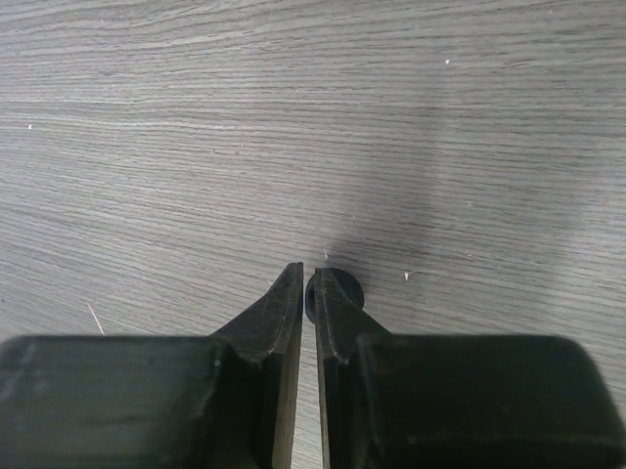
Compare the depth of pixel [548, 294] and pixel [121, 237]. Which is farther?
pixel [121, 237]
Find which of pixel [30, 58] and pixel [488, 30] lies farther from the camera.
pixel [30, 58]
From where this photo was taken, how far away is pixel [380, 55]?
13.7 centimeters
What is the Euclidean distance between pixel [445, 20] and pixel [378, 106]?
3.5 centimeters
